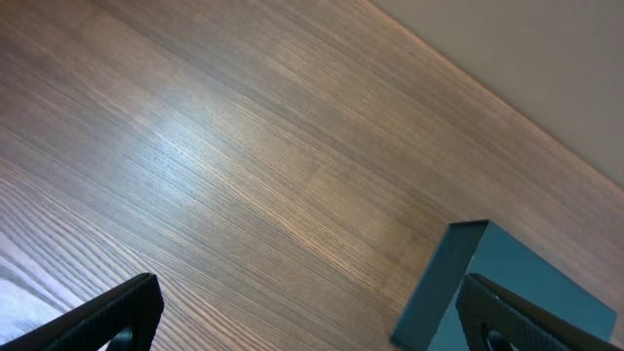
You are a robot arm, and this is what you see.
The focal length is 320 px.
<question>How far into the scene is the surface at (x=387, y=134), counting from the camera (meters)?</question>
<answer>0.469 meters</answer>
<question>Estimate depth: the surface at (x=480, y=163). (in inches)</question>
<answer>19.3 inches</answer>
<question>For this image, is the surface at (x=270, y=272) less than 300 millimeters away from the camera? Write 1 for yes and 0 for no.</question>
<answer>0</answer>
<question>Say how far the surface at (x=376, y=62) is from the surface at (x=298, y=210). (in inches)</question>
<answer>10.3 inches</answer>
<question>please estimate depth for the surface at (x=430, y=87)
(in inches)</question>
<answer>19.7 inches</answer>
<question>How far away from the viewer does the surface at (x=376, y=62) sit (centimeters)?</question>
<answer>49.2 centimeters</answer>
